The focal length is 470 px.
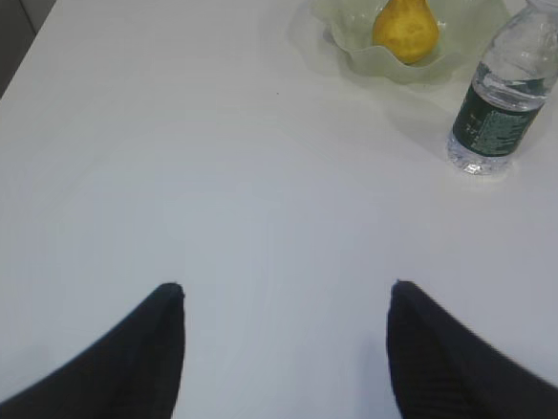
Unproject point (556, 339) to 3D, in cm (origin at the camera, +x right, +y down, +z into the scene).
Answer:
(20.2, 9.4, 34.9)

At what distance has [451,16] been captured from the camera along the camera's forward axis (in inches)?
22.41

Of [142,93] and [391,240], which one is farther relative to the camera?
[142,93]

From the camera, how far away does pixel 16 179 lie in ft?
1.397

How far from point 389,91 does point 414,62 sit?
0.051 metres

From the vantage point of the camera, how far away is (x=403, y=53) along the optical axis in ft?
1.655

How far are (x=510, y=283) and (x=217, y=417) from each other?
0.797 feet

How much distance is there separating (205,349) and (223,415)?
4.5 cm

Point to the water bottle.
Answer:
[506,84]

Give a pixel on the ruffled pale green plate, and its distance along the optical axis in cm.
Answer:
(349, 21), 57.3 cm

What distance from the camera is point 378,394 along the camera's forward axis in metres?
0.324

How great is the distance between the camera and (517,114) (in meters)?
0.379

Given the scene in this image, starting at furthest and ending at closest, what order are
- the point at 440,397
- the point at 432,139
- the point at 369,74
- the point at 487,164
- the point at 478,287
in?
the point at 369,74 > the point at 432,139 > the point at 487,164 > the point at 478,287 > the point at 440,397

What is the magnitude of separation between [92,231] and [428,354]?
35.4 centimetres

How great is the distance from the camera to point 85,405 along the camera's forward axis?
0.230 feet

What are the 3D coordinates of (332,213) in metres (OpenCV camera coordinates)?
(0.046, 0.004, 0.410)

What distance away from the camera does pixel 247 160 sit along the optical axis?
1.459ft

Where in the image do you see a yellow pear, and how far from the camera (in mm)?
(406, 27), 492 mm

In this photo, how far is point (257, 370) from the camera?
33.1 cm
